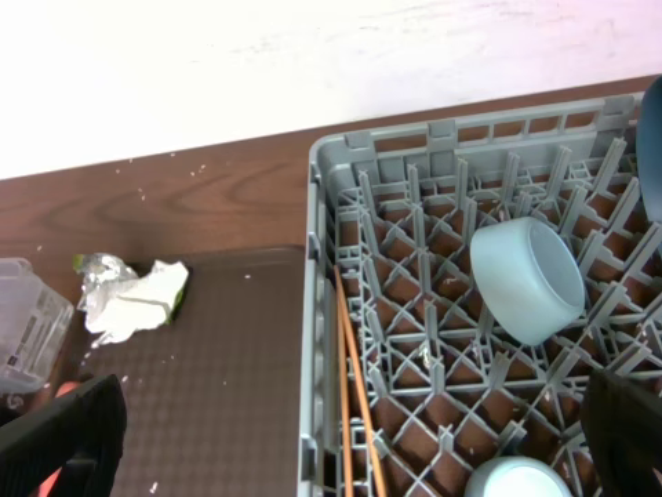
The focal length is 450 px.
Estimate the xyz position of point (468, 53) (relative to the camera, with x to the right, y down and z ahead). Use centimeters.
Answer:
(17.7, -25.1, 56.3)

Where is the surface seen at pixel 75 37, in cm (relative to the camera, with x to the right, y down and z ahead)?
(-30.7, -25.3, 54.9)

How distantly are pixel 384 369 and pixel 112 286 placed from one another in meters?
0.33

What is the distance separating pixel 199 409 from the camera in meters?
0.47

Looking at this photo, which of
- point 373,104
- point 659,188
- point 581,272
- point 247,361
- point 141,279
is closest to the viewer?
point 659,188

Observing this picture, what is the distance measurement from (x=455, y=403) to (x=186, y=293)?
33.6 cm

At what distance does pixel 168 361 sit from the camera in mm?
510

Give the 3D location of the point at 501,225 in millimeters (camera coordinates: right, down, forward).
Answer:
(153, -20, 394)

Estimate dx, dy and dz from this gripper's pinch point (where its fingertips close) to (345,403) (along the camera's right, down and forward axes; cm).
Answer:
(0.9, 11.2, 32.7)

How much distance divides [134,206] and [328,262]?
1.108ft

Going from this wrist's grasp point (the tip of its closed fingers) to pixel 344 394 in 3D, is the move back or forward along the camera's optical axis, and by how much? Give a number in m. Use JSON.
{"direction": "forward", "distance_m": 0.330}

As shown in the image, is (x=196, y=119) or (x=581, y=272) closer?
(x=581, y=272)

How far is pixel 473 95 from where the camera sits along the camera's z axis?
61.8cm

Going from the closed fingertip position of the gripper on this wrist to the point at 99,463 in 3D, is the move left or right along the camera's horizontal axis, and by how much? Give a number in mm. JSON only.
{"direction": "left", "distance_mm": 47}

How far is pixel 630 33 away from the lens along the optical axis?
538 millimetres

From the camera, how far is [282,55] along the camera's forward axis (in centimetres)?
56.9

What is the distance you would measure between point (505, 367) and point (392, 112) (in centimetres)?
41.1

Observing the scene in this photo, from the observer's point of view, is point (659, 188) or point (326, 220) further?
point (326, 220)

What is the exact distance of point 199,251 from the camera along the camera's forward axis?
589mm

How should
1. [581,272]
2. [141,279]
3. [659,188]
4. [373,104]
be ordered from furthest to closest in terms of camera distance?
[373,104] → [141,279] → [581,272] → [659,188]

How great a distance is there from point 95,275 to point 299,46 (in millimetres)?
368

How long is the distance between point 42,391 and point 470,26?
0.66 metres

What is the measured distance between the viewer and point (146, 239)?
2.031 ft

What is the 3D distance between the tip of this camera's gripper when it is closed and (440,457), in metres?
0.35

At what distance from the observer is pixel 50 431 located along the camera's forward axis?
7.4 centimetres

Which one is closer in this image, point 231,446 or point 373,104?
point 231,446

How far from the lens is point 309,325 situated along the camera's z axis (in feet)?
1.28
